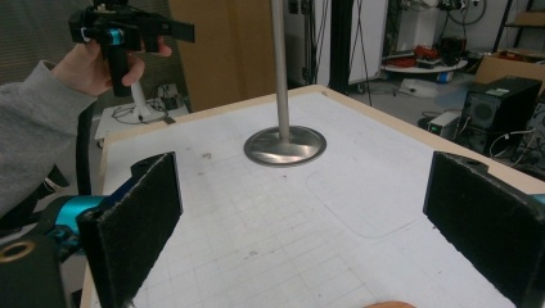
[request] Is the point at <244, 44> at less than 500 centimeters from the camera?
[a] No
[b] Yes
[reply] [b]
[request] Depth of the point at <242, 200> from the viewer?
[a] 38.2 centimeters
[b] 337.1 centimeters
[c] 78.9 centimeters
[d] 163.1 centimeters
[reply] [a]
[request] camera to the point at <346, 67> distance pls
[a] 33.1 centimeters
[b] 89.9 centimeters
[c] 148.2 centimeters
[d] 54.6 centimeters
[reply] [c]
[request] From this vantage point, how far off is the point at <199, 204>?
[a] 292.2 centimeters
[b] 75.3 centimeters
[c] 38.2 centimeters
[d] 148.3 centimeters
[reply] [c]
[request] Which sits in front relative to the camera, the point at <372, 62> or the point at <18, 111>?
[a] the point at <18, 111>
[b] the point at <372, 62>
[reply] [a]
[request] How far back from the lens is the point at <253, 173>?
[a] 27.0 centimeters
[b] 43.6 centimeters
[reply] [b]
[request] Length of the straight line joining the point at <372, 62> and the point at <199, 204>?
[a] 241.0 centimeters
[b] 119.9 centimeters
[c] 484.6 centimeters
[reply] [a]
